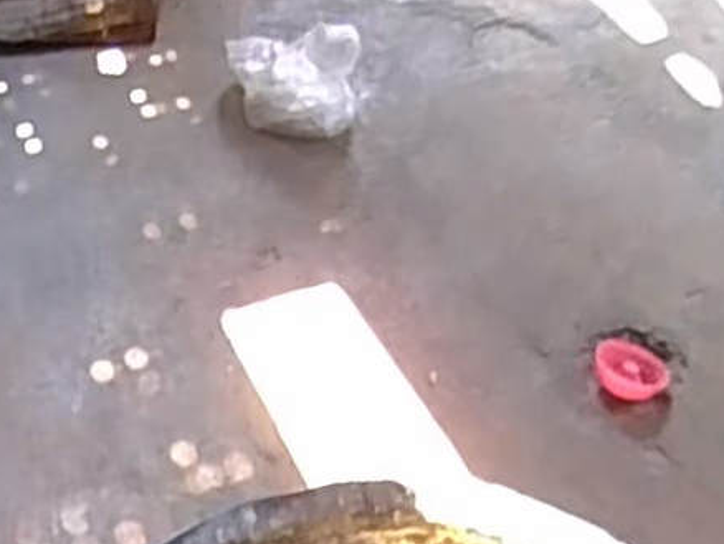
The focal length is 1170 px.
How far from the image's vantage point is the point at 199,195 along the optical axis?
3.876 feet

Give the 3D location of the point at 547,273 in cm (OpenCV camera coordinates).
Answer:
(17.5, 0.2, 115.4)

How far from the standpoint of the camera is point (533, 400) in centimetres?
104.4

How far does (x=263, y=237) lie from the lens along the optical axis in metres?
1.16

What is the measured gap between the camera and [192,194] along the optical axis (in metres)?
1.18

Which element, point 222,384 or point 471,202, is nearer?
point 222,384

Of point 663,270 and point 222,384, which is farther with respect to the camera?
point 663,270

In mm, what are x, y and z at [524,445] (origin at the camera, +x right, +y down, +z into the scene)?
(134, 146, 1004)

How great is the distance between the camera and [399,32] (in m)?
1.44

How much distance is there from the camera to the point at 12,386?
39.45 inches

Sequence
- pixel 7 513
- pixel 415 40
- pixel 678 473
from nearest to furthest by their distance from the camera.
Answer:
pixel 7 513, pixel 678 473, pixel 415 40

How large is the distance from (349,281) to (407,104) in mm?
296

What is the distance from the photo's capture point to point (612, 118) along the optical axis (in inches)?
52.24

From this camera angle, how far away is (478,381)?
1.05 metres

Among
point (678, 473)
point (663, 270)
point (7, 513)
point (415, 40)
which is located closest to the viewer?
point (7, 513)

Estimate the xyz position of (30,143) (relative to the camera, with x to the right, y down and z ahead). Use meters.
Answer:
(-0.360, -0.141, 1.237)

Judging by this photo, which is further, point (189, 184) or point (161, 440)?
point (189, 184)

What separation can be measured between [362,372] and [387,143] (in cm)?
33.5

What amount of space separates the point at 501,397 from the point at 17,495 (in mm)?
424

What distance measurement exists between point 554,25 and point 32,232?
0.69m

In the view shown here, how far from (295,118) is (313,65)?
0.197 feet

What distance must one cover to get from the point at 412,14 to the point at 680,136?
1.178 feet

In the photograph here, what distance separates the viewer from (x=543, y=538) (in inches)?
29.71
